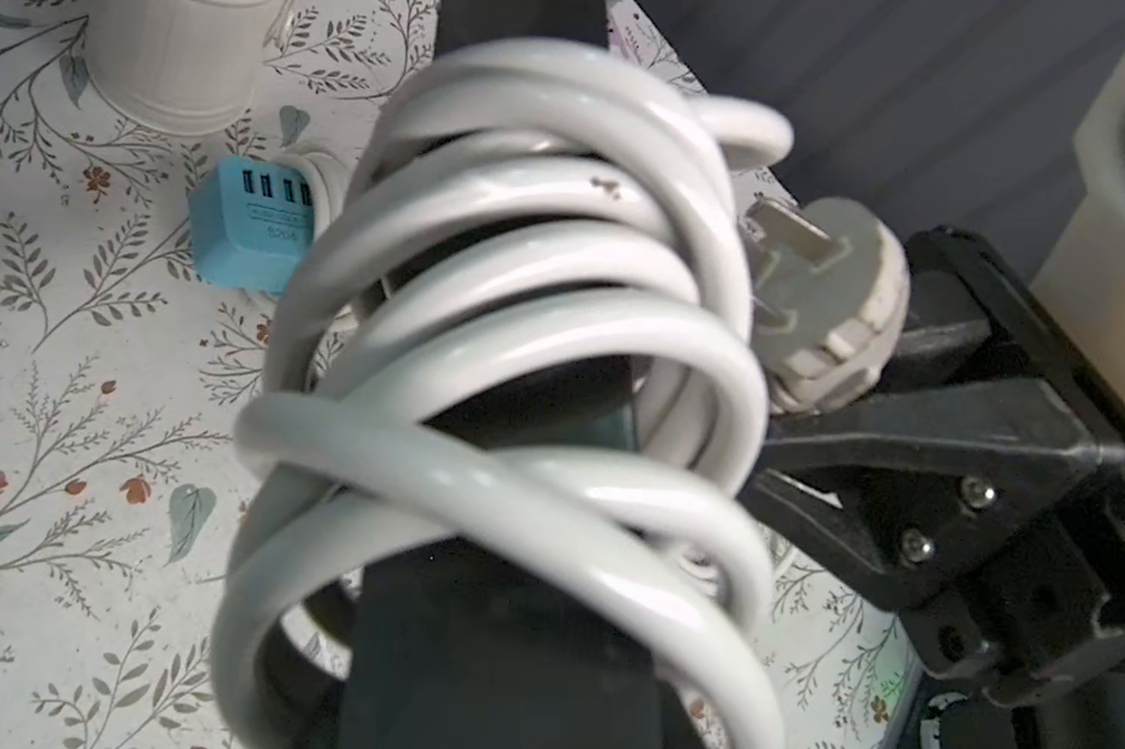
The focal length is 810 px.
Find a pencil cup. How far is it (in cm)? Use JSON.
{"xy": [181, 20], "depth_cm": 38.0}
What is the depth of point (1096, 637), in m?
0.170
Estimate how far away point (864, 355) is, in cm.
14.9
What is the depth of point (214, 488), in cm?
37.1
